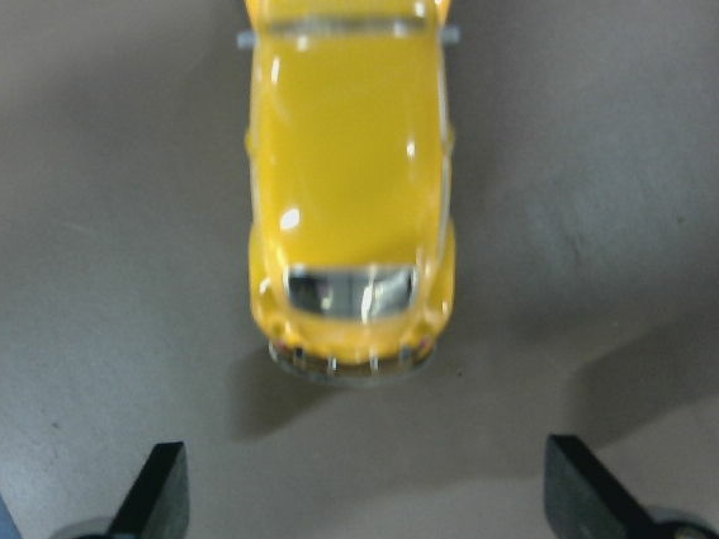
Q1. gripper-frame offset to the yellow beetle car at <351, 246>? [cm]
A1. 0.5 to the left, 6.2 up, 3.5 back

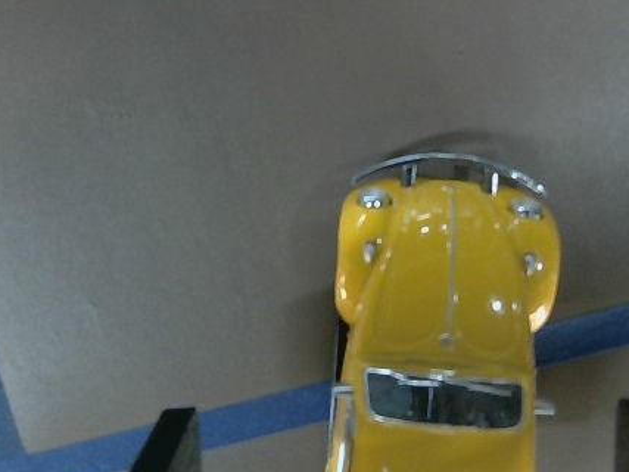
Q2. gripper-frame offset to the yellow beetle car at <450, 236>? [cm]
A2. 0.8 to the right, 4.7 up, 1.3 back

